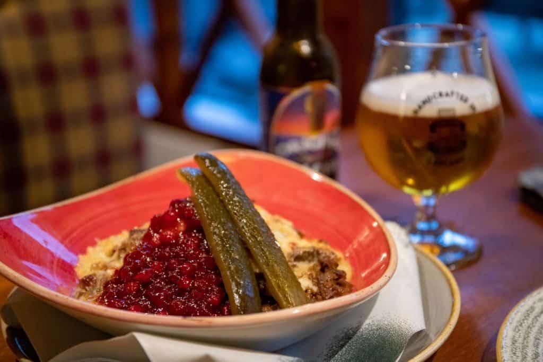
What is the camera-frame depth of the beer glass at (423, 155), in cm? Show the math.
Opposite edges: (479, 30), (440, 260)
Physical size across the view ≈ 15.1 cm
Size in the image = √((479 − 440)² + (260 − 30)²) = 233 px
Focal length ≈ 1210 px
Depth = focal length × physical size / size in the image = 1210 × 15.1 / 233 = 78.4 cm
